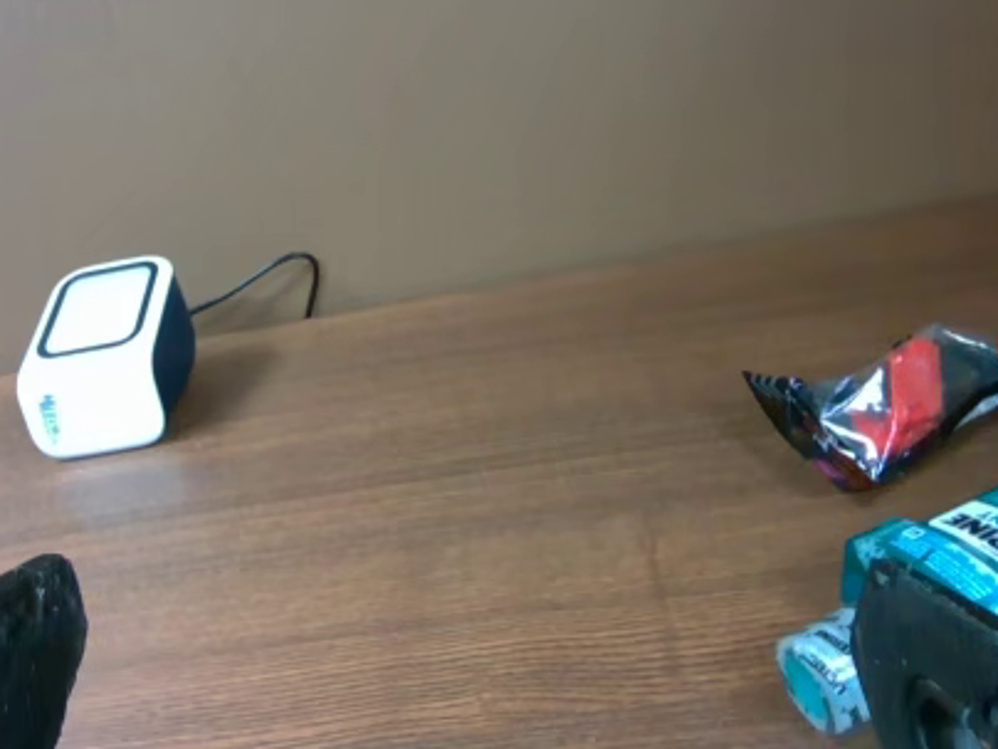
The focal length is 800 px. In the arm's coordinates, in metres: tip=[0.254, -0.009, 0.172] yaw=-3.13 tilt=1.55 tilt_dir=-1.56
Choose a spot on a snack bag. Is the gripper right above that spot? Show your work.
Snack bag: at (863, 418)
Spot straight below the gripper: below the image
Error right in the image ≈ 0.158 m
Error up in the image ≈ 0.246 m
Image right, in the arm's axes = (cos(yaw), sin(yaw)) = (cos(-3.13), sin(-3.13)) = (-1.000, -0.012)
Image up, in the arm's axes = (-sin(yaw), cos(yaw)) = (0.012, -1.000)
Move = error right * image right + error up * image up = 0.158 * (-1.000, -0.012) + 0.246 * (0.012, -1.000) = (-0.155, -0.248) m
Target = tip + move = (0.254, -0.009) + (-0.155, -0.248) = (0.099, -0.257) m
Distance to move = sqrt((-0.155)^2 + (-0.248)^2) = 0.292 m
Lined up (within 0.02 m)? 0.292 >= 0.02, so no
